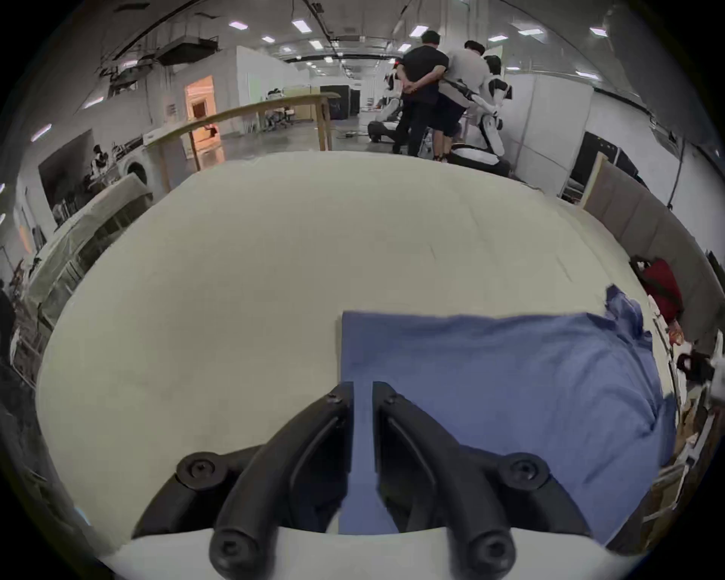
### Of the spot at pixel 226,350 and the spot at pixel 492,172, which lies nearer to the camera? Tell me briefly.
The spot at pixel 226,350 is closest.

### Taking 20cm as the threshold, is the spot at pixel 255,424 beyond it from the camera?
no

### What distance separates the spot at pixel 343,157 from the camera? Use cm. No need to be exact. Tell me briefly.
I'd say 66cm.

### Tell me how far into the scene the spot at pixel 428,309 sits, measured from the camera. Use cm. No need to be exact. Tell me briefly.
Around 23cm.

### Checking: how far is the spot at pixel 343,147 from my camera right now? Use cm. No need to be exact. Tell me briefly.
Somewhere near 274cm.

